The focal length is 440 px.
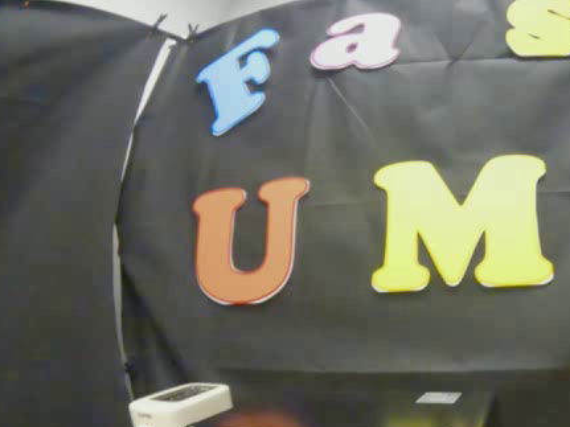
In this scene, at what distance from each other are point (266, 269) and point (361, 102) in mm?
468

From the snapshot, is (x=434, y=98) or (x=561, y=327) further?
(x=434, y=98)

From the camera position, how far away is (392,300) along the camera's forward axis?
779mm

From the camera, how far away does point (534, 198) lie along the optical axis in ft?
2.274

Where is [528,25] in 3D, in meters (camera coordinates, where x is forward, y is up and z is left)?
(0.828, 0.557, -0.491)

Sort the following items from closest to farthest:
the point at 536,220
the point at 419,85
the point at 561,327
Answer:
the point at 561,327 < the point at 536,220 < the point at 419,85

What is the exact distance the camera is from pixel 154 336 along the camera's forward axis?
42.40 inches

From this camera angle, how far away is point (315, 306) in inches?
33.84

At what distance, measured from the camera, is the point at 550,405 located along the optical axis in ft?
1.851

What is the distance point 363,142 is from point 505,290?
1.559 ft

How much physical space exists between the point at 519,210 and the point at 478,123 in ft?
0.777

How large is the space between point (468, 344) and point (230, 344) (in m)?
0.541

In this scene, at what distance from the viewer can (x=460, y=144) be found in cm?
80.6

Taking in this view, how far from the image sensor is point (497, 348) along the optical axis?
647mm

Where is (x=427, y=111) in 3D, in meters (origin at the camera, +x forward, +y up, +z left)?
(0.869, 0.257, -0.283)

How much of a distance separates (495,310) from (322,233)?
1.311ft

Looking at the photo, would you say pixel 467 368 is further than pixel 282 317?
No

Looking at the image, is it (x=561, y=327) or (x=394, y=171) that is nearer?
(x=561, y=327)

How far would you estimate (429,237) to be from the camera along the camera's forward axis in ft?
2.552

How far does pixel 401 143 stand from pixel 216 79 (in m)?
0.654

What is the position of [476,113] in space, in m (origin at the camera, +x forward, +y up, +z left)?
(0.812, 0.254, -0.372)

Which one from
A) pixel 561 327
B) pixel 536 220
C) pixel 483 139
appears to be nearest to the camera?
pixel 561 327

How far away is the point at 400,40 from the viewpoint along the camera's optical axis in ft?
3.207
